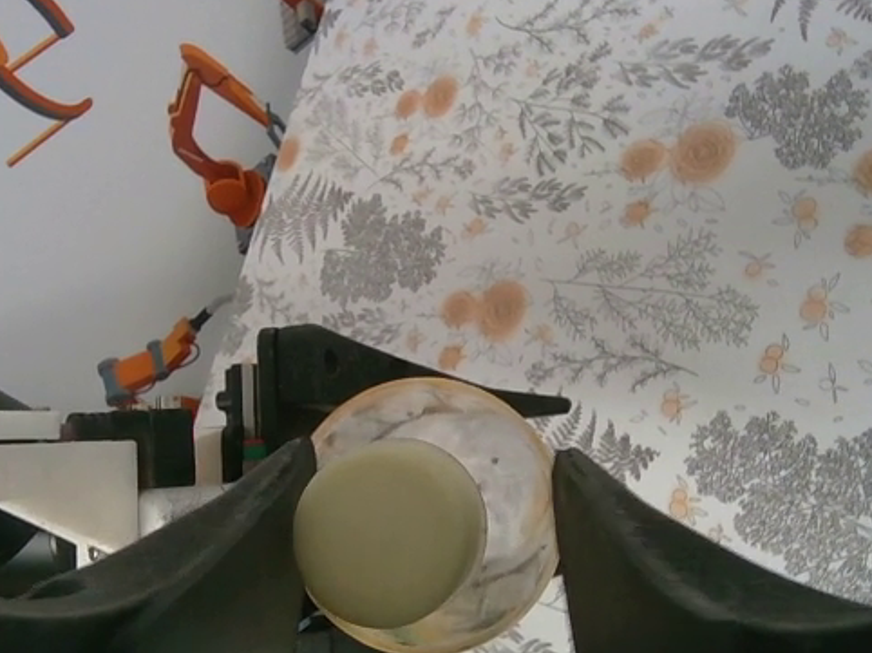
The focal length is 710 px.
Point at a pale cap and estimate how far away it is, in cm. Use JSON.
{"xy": [388, 534], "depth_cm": 11.1}
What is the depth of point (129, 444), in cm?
13.7
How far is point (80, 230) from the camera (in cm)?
71.7
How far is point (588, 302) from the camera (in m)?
0.482
